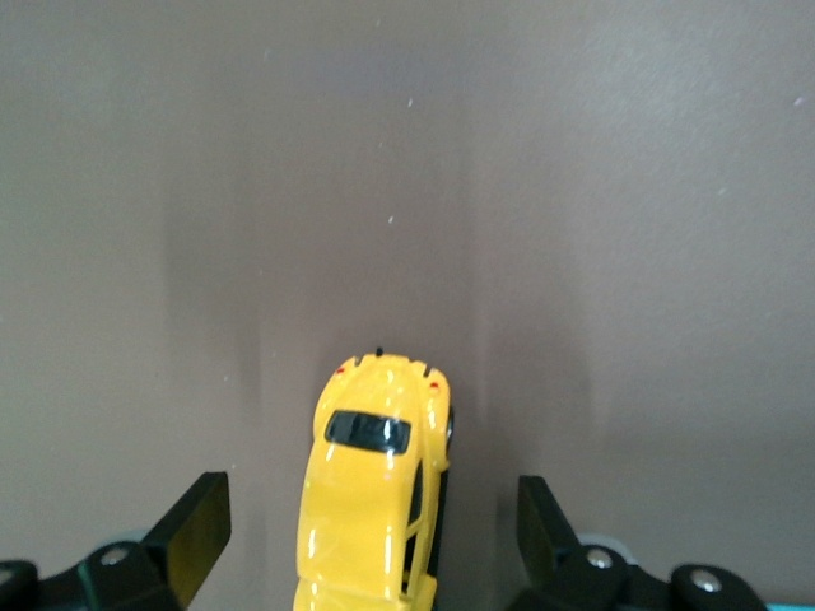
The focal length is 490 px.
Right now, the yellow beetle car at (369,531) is 0.9 inches from the gripper tips.
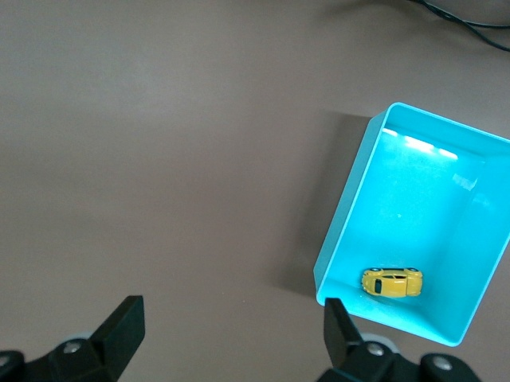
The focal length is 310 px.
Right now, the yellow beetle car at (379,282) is 17.2 inches from the gripper tips.
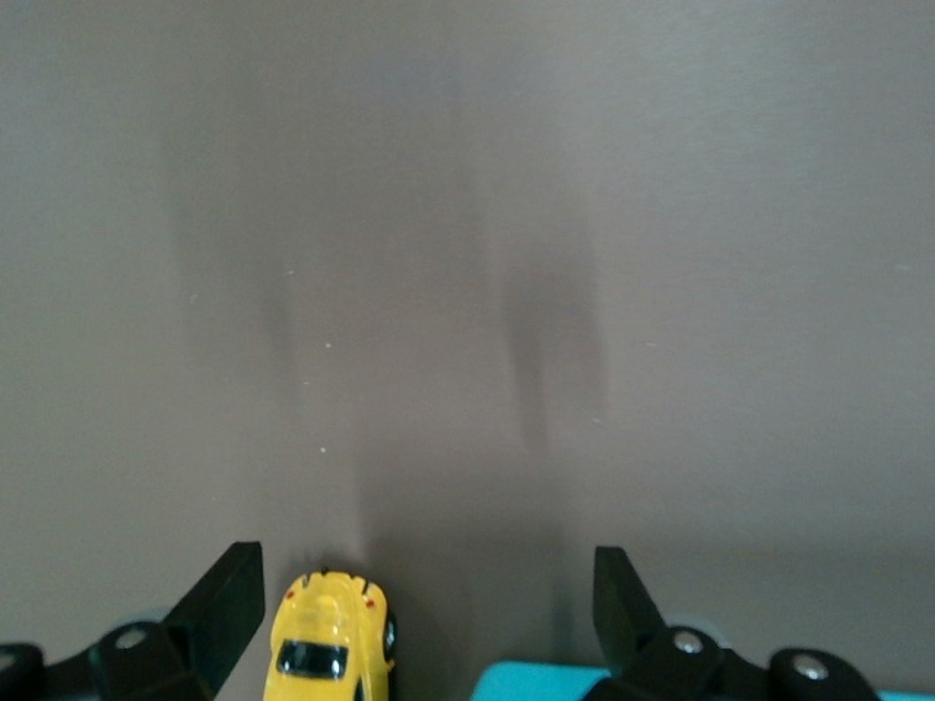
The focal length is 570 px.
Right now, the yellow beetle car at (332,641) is 2.8 inches from the gripper tips.
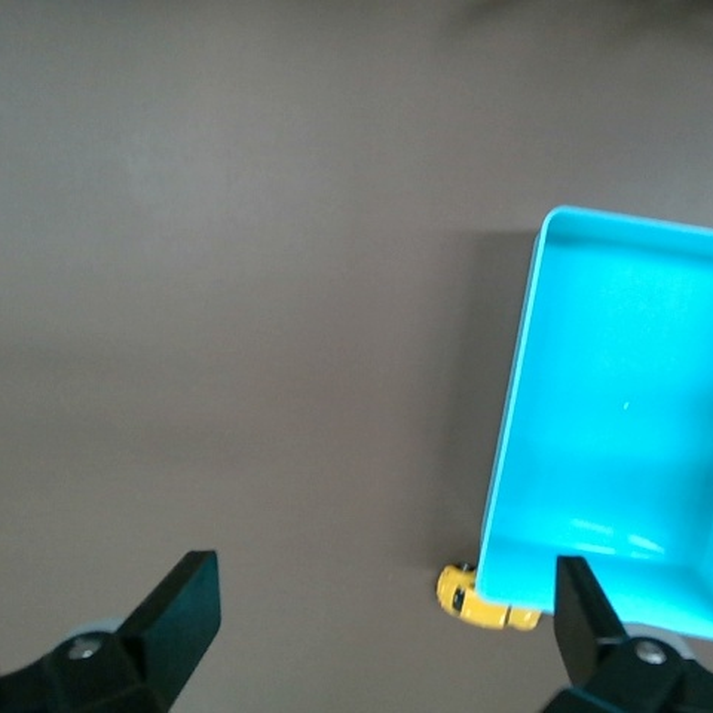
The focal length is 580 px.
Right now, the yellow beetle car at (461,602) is 16.7 inches from the gripper tips.
